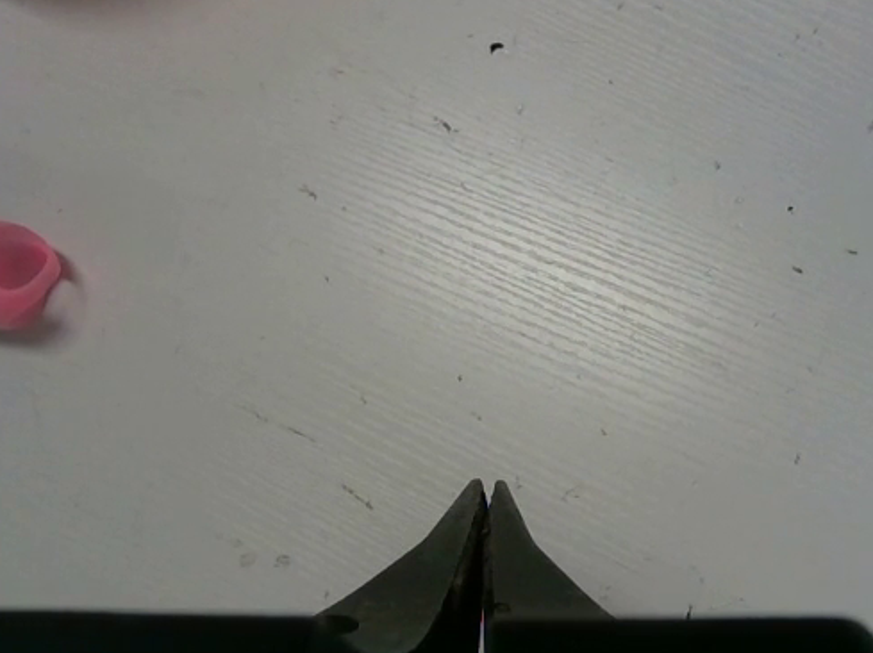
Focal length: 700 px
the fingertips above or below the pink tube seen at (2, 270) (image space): below
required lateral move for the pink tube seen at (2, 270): left
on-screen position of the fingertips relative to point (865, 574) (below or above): above
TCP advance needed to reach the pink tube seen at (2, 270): 0.13 m
